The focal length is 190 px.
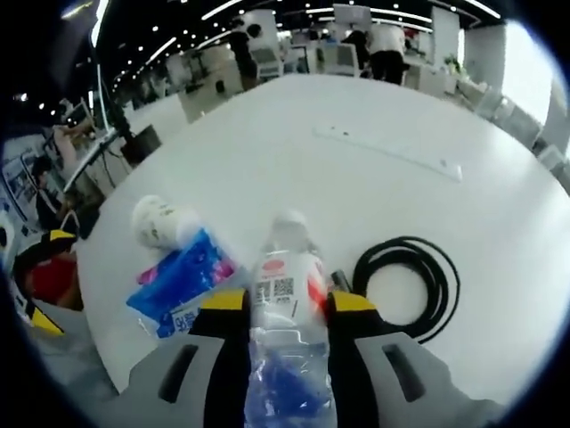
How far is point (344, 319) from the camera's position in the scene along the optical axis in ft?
0.244

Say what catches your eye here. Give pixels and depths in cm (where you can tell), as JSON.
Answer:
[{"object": "blue packet", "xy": [183, 281], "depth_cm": 16.0}, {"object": "white paper cup", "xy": [160, 221], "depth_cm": 17.2}, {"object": "clear plastic bottle", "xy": [287, 303]}, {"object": "coiled black cable", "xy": [407, 281]}]

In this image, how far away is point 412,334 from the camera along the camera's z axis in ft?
0.367

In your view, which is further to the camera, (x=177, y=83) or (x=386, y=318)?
(x=177, y=83)

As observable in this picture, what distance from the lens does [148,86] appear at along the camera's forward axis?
286.0 cm

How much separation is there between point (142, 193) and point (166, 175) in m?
0.073

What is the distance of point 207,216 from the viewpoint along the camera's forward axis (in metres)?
0.248

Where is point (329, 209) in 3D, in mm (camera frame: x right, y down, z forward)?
(49, -1, 225)

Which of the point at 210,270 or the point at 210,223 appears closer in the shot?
the point at 210,270

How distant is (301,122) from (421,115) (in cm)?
34.8

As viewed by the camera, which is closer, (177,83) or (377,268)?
(377,268)

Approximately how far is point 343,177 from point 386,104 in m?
0.374

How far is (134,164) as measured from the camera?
1.288 metres

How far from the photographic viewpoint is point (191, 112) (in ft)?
10.261

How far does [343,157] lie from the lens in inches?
11.28

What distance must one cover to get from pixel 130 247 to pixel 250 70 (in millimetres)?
3403

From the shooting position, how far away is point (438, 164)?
0.822ft

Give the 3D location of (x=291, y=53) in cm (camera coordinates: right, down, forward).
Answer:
(4.4, -267.6, 242.3)
